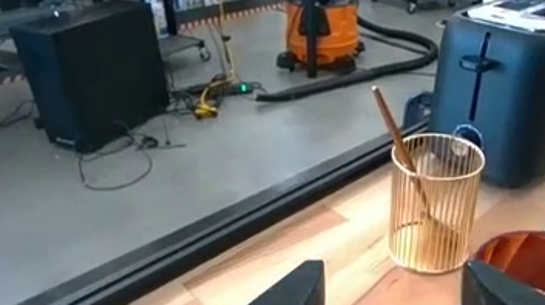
Which is farther from the spot the photo was taken from, point (x=377, y=216) or point (x=312, y=26)?
Point (x=312, y=26).
I want the one farther from the camera, point (x=87, y=216) or point (x=538, y=114).
Point (x=87, y=216).
Are the camera and point (x=150, y=153) separated by more than 200 cm? Yes or no?
Yes.
Can you tell how far point (x=261, y=270) is from the camera?
~45 cm.
From this vantage point, how far off is point (x=223, y=201)?
~217 cm.
what's the real distance point (x=312, y=26) to point (x=377, y=216)
~302 cm.
Q: distance between point (x=261, y=270) and point (x=150, y=153)?
~223 cm.
